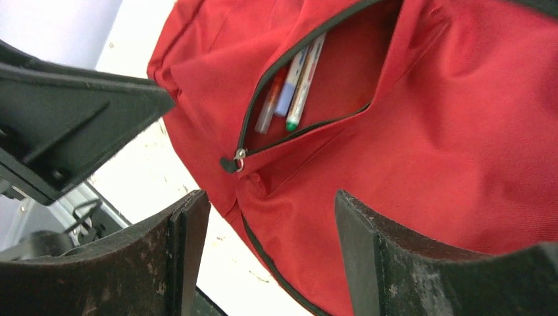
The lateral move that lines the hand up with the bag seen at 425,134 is 12.3 cm to the right.
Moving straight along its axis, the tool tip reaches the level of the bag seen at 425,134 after 8.2 cm.
